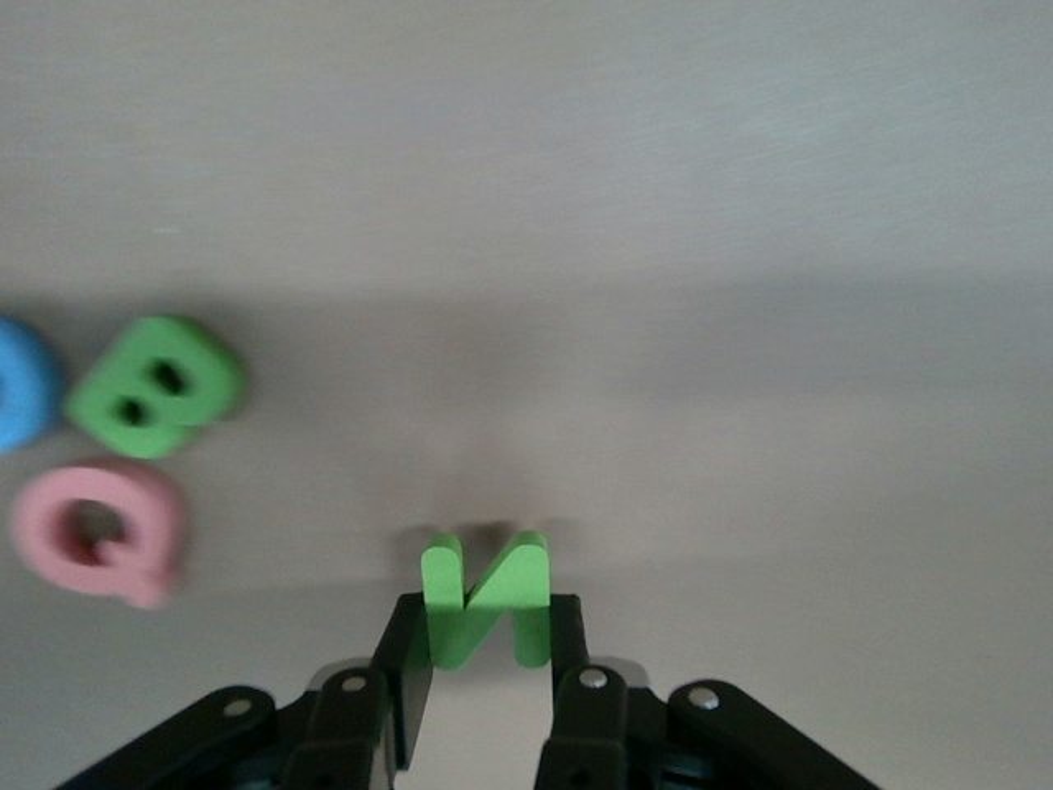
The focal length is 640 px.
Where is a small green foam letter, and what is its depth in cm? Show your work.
Pixel: (514, 585)
Edges: (424, 602), (548, 597)
Span in the image = √((548 - 424)² + (602 - 597)²) = 124 px
Physical span ≈ 2.8 cm
Depth = focal length · physical span / span in the image = 640 · 2.8 / 124 = 14.5 cm
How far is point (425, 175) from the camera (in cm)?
14.3
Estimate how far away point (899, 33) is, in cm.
14.4
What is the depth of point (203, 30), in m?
0.133
